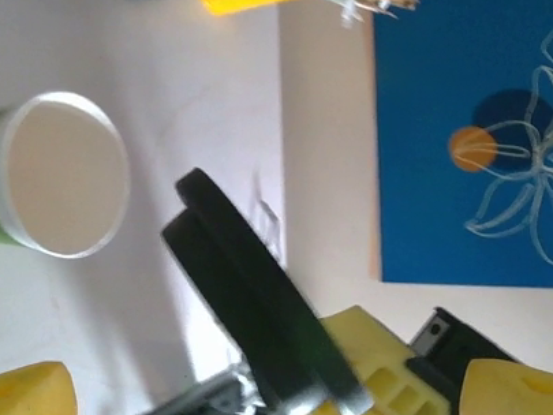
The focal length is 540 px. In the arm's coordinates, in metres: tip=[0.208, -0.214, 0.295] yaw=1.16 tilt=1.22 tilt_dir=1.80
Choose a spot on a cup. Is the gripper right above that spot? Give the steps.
Cup: at (32, 175)
Where the gripper would land: left of the picture
Gap right in the picture: about 0.095 m
Gap up in the picture: about 0.067 m
Picture right, in the arm's axes = (cos(yaw), sin(yaw)) = (cos(1.16), sin(1.16)) = (0.399, 0.917)
Picture up, in the arm's axes = (-sin(yaw), cos(yaw)) = (-0.917, 0.399)
Move = gap right * picture right + gap up * picture up = 0.095 * (0.399, 0.917) + 0.067 * (-0.917, 0.399) = (-0.024, 0.114) m
Goal = tip + move = (0.208, -0.214) + (-0.024, 0.114) = (0.184, -0.100) m
Length of the move = sqrt((-0.024)^2 + 0.114^2) = 0.116 m
Lined up (within 0.02 m)? 0.116 >= 0.02, so no
